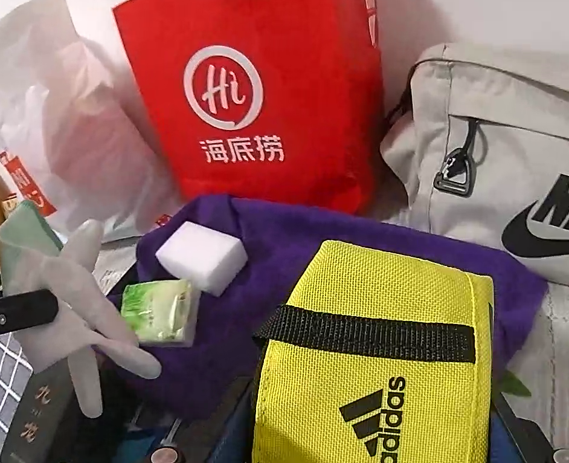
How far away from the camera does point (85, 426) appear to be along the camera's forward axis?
218 mm

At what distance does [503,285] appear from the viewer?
0.235 m

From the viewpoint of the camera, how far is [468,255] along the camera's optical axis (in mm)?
267

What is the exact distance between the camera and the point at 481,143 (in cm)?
25.5

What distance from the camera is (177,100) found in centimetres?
34.9

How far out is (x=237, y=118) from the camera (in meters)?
0.335

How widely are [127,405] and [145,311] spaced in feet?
0.262

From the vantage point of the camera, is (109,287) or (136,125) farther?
(136,125)

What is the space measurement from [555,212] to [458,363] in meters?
0.213

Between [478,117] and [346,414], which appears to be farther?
[478,117]

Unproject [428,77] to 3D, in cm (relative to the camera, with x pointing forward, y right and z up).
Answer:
(27.8, 11.3, 13.4)

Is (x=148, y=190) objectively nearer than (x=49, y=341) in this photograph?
No

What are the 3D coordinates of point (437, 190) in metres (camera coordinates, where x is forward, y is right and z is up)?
(0.283, 0.122, 0.036)

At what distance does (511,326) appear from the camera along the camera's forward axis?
0.665ft

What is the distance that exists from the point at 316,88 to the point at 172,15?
0.154 metres

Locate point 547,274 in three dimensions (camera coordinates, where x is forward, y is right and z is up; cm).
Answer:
(24.7, 21.3, -3.0)

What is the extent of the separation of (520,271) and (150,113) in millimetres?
391

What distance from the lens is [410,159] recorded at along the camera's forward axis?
1.047 ft

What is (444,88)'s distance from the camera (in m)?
0.269

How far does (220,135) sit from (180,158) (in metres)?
0.074

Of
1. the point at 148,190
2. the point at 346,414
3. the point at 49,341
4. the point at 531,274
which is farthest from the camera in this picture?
the point at 148,190

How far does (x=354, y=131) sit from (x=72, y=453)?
13.30 inches

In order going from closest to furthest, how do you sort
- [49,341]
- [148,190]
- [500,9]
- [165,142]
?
[49,341] → [500,9] → [165,142] → [148,190]
